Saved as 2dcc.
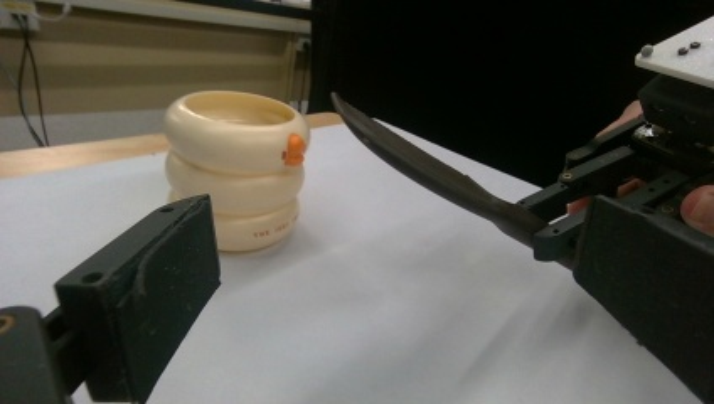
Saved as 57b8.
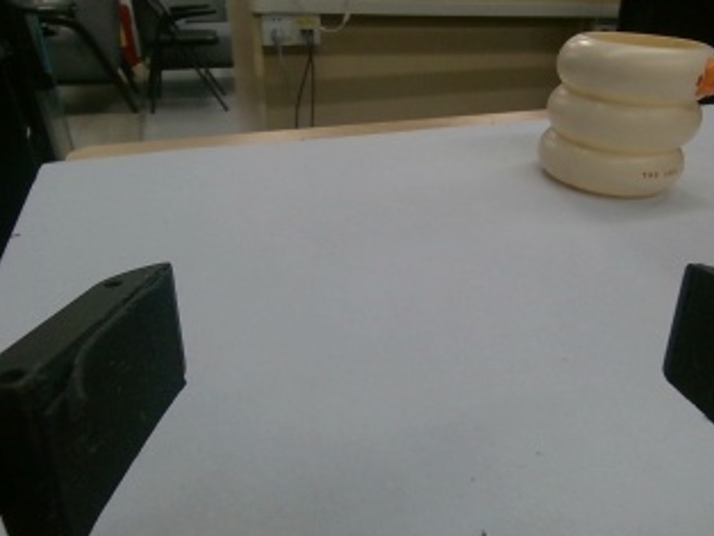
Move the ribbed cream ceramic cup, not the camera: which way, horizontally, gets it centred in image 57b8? left
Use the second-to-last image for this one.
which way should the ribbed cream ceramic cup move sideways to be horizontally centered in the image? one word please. right
